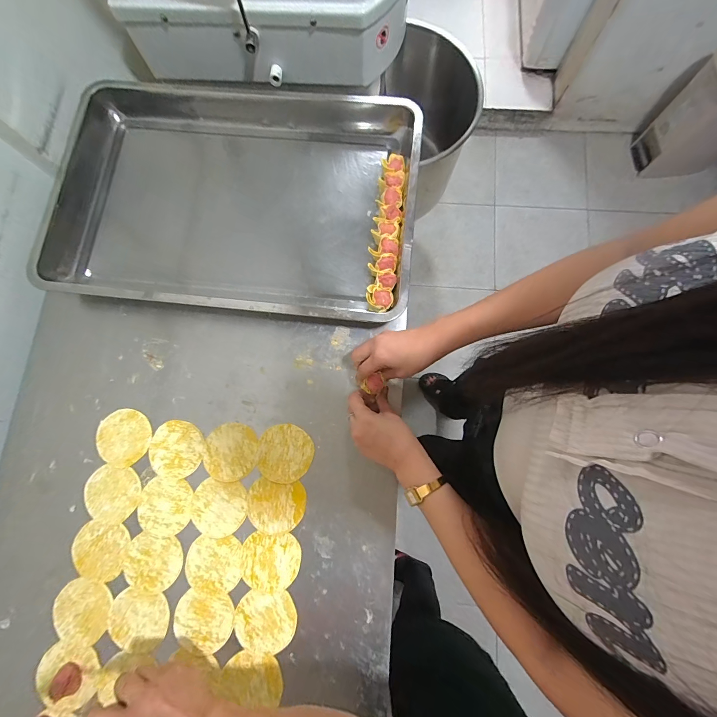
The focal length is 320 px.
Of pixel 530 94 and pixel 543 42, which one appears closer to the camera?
pixel 543 42

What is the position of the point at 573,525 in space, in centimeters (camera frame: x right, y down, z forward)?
(11.3, 8.8, 17.2)

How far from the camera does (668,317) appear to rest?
153 millimetres

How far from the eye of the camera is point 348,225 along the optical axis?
0.559m

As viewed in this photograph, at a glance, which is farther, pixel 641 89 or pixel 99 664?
pixel 641 89

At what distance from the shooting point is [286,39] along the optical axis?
0.579 meters

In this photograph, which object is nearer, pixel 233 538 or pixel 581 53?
pixel 233 538

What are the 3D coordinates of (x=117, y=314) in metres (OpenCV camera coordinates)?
(-0.396, -0.073, 0.525)

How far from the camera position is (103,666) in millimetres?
427

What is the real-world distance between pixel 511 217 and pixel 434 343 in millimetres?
1278

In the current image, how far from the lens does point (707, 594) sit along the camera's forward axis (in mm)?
128

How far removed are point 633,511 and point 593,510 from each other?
0.055ft

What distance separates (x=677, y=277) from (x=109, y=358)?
2.158ft

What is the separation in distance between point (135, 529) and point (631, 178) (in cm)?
201.9

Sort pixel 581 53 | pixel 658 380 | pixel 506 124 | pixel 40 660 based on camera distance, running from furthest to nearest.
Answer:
pixel 506 124
pixel 581 53
pixel 40 660
pixel 658 380

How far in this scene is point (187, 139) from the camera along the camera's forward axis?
0.599m

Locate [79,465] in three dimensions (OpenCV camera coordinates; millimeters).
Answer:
(-419, 161, 480)

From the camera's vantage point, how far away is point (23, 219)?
536 millimetres

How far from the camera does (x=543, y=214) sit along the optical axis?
1.382 meters

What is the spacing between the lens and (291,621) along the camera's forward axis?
437 mm

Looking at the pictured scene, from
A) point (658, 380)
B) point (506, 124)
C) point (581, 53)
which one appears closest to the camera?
point (658, 380)

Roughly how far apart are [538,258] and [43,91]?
1.518 m

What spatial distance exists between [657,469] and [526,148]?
172.6 cm
